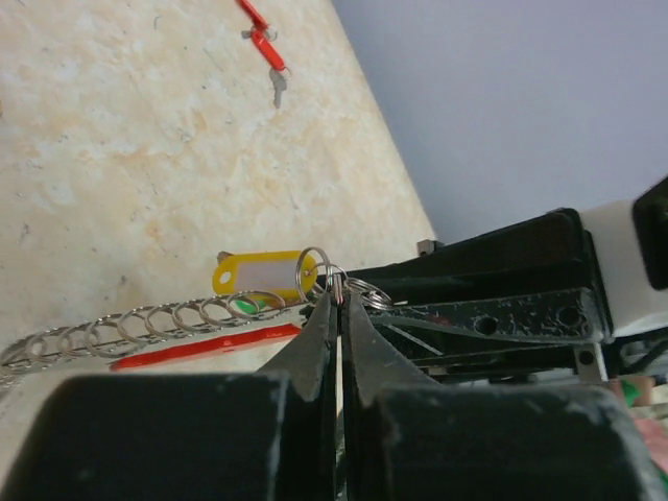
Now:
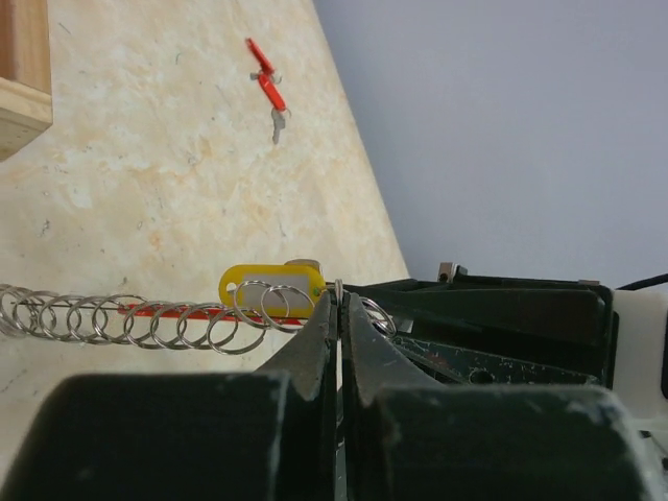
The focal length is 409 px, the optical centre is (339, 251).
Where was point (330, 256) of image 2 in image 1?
[349, 222]
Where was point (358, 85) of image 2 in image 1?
[364, 32]
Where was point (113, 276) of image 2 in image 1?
[109, 276]
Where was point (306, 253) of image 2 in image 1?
[322, 223]
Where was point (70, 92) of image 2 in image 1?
[33, 74]
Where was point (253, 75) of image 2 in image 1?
[244, 33]
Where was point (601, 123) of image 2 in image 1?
[644, 43]
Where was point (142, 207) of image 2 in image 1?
[134, 196]
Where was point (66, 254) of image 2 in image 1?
[52, 259]
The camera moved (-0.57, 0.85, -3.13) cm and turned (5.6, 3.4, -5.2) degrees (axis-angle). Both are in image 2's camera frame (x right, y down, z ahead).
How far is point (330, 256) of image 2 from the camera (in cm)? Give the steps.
Same point in image 1: (349, 222)
Lens distortion: small
Corrected for the turn = (349, 222) rotated by (-5.6, -3.4, 5.2) degrees = (326, 262)
Disparity in y = 262 - 256 = 6 px, too small to triangulate
Depth ≈ 51.3 cm
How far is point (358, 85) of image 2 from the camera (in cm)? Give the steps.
Same point in image 1: (364, 32)
Lens distortion: small
Corrected for the turn = (364, 32) rotated by (-5.6, -3.4, 5.2) degrees = (356, 83)
Disparity in x = 356 - 358 = -2 px, too small to triangulate
Depth ≈ 77.9 cm
